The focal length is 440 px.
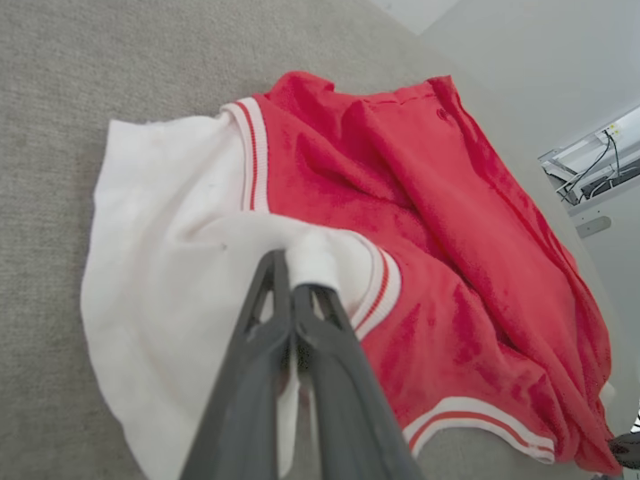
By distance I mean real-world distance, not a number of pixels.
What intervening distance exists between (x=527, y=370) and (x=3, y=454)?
0.823 ft

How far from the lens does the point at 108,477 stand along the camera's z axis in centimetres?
12.0

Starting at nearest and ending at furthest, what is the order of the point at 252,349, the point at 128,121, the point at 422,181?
the point at 252,349, the point at 128,121, the point at 422,181

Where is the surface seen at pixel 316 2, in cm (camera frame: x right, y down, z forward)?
(-0.3, -16.3, 28.8)

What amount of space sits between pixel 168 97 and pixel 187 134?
3.0 centimetres

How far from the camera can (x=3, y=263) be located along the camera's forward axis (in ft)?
0.38

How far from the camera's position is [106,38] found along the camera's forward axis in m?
0.16

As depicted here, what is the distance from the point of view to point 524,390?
0.865 feet

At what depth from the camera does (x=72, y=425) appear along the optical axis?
0.384 feet

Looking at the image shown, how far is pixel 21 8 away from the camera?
0.471 ft

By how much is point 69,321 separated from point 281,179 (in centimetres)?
9.6

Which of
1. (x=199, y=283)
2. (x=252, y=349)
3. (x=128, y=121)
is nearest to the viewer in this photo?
(x=252, y=349)

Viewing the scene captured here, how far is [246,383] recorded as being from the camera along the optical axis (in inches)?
2.67

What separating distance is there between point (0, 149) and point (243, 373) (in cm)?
11.1

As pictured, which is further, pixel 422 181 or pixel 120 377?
pixel 422 181

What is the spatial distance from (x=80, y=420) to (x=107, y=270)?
0.134 feet

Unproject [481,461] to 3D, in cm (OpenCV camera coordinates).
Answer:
(8.2, 11.3, 24.1)

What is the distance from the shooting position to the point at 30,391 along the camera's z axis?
11.2 centimetres

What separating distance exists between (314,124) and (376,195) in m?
0.05

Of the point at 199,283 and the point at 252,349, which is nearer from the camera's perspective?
the point at 252,349

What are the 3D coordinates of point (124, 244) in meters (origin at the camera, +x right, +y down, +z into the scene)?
(-0.060, 0.001, 0.133)

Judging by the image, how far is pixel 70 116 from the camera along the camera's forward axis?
0.463 ft
